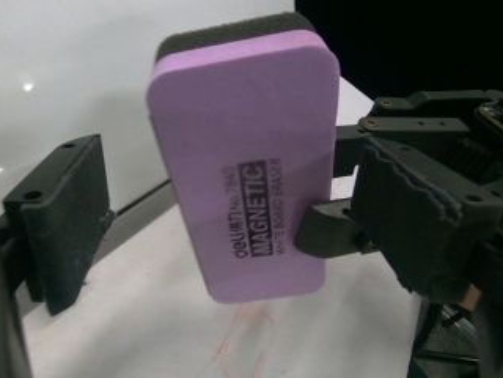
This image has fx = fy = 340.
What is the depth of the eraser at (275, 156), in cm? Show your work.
Physical size ≈ 4.7 cm
Endpoints: (170, 176), (334, 146)
Size in pixels = √((334 − 170)² + (176 − 146)²) = 167 px
Distance = focal length × physical size / size in pixels = 340 × 4.7 / 167 = 9.6 cm
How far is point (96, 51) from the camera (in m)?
0.154
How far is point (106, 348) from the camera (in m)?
0.164
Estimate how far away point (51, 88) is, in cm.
14.0
